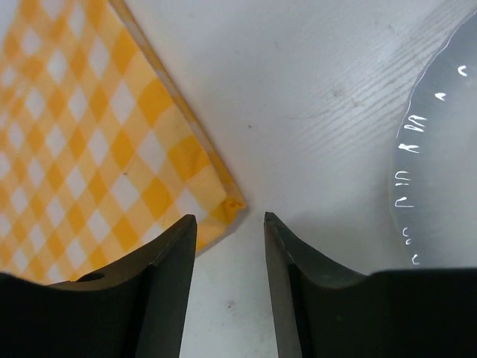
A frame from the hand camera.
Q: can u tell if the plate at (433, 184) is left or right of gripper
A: right
